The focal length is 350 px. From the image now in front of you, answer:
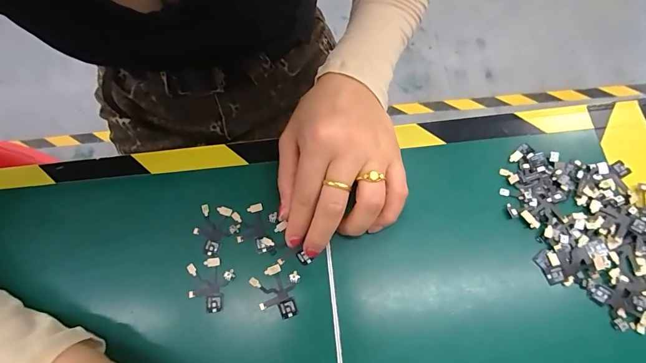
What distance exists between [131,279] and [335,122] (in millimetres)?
175

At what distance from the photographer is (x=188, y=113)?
425mm

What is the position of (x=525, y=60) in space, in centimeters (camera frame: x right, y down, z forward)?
(68.1, -40.6, 117.6)

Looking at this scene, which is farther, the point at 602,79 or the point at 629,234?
the point at 602,79

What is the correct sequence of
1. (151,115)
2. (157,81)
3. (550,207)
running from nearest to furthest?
(550,207)
(157,81)
(151,115)

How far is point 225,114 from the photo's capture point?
412 millimetres

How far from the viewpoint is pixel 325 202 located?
0.704ft

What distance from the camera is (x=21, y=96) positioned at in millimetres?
1427

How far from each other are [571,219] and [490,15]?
4.322 ft

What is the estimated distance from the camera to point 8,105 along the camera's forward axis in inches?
54.66

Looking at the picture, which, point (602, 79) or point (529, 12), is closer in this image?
point (602, 79)

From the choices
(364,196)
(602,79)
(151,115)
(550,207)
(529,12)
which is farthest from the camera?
(529,12)

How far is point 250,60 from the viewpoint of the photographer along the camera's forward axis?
0.403 m

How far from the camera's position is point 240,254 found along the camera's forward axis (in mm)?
244

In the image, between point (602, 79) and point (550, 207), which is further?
point (602, 79)

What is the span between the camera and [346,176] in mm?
216

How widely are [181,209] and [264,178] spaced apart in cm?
6.5

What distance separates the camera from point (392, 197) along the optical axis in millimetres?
224

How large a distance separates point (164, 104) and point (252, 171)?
0.736 feet

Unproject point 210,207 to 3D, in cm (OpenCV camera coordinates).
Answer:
(-8.3, 1.9, 25.6)

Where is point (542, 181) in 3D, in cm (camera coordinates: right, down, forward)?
(15.7, 0.0, 25.1)

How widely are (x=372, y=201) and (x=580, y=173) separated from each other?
162 mm

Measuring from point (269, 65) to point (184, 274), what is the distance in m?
0.269
